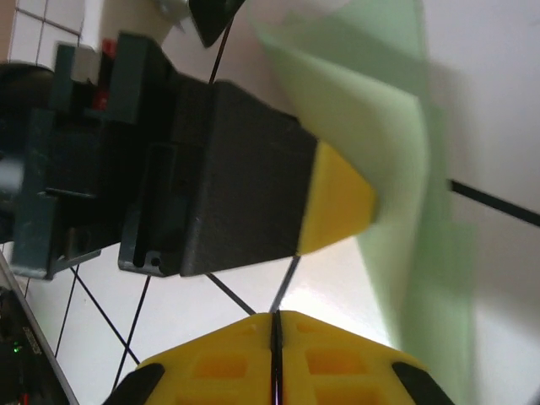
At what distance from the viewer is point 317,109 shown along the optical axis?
0.156 meters

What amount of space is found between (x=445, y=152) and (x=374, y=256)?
0.160 feet

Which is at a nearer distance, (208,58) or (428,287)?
(428,287)

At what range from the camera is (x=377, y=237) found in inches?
5.44

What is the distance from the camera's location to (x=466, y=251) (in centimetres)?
11.9

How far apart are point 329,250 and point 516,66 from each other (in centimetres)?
9.6

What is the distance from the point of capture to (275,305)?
6.66 inches

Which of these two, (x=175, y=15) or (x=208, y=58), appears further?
(x=208, y=58)

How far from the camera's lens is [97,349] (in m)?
0.282

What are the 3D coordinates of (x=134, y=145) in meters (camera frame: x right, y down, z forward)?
(-0.039, -0.017, 0.095)

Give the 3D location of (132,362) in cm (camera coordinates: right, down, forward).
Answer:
(-10.4, 11.8, 24.9)

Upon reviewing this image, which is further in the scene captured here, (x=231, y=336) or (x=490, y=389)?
(x=490, y=389)

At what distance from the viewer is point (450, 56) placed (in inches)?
4.80

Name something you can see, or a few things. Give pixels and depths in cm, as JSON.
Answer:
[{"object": "paper", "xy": [380, 110], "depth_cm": 13.8}]

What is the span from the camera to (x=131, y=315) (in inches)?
9.87

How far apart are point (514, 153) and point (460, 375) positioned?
0.080 meters

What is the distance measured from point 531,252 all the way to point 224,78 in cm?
16.8

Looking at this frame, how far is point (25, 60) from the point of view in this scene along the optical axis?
1.314 feet
